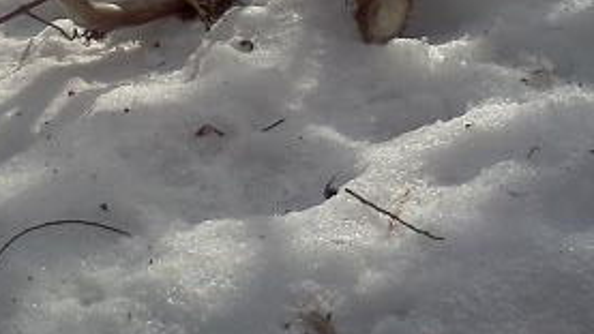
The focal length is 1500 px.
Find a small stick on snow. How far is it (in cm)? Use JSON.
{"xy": [382, 210], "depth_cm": 92.1}
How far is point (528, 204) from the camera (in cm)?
90.2
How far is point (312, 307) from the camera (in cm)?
88.2
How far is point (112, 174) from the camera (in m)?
1.003
